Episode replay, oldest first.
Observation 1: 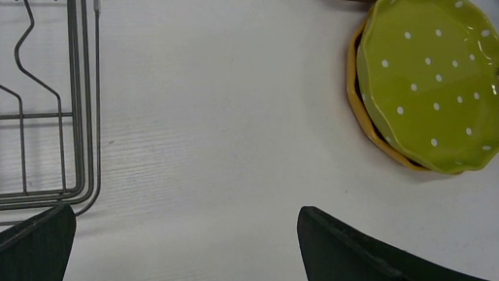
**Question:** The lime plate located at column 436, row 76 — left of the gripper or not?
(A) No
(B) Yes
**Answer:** (A) No

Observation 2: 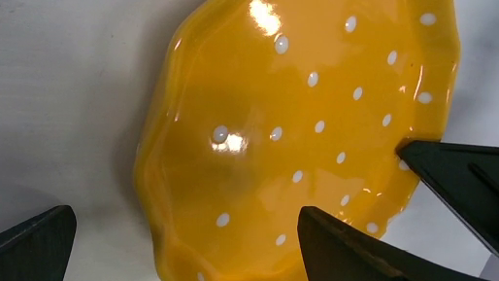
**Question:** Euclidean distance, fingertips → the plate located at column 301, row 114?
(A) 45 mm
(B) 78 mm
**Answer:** (B) 78 mm

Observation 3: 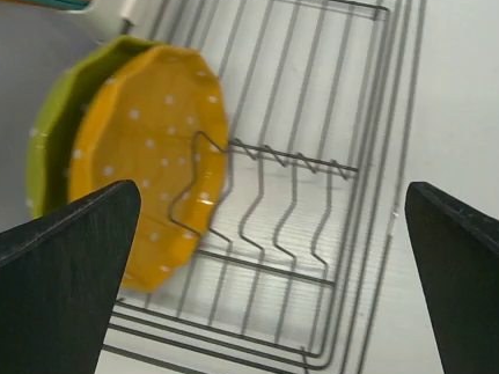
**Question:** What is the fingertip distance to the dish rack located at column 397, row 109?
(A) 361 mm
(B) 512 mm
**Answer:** (A) 361 mm

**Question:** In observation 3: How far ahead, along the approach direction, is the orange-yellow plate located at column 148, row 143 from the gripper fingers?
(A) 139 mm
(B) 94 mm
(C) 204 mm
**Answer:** (A) 139 mm

